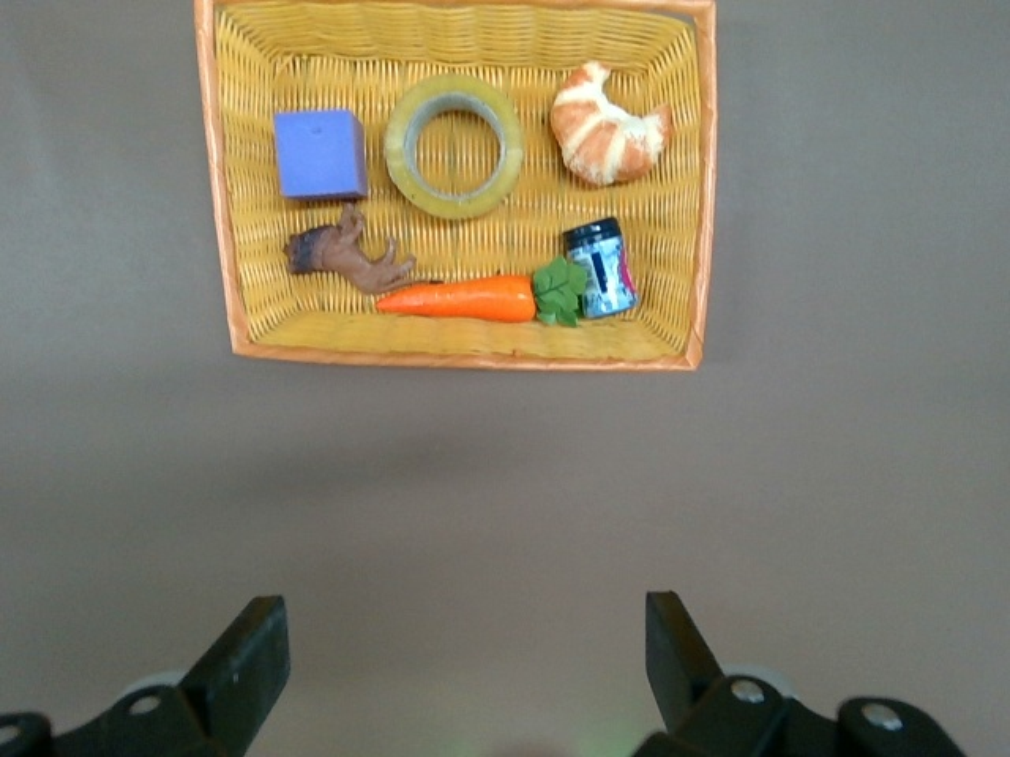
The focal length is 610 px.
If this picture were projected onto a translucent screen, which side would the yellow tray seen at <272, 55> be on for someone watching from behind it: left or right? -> right
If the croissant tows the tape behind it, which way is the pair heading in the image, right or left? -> right
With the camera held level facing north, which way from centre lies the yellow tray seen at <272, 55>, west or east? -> west
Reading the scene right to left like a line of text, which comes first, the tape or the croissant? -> the croissant
